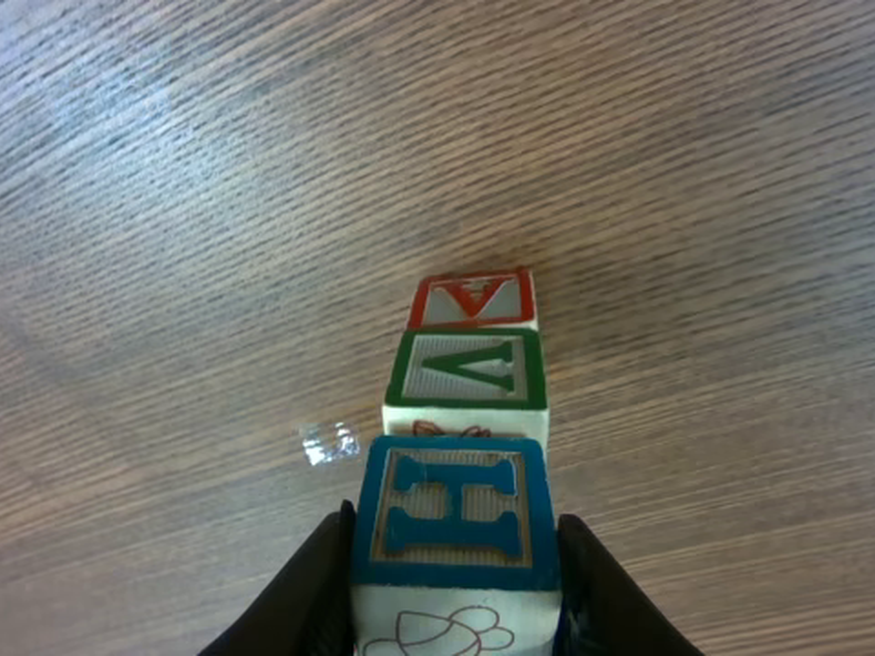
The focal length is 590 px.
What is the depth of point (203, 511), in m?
0.209
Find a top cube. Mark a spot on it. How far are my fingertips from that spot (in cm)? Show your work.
Where the fingertips would meet: at (456, 543), depth ≈ 9.5 cm
Top cube: at (485, 299), depth ≈ 13.9 cm
Ahead = object depth - fingertip depth = 13.9 - 9.5 = 4.4 cm
Right of the fingertips ≈ 0.7 cm
Down from the fingertips ≈ -4.1 cm
Distance = sqrt(ahead^2 + right^2 + down^2) = sqrt(4.4^2 + 0.7^2 + (-4.1)^2) = 6.1 cm
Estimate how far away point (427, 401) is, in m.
0.106
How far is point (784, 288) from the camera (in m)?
0.155
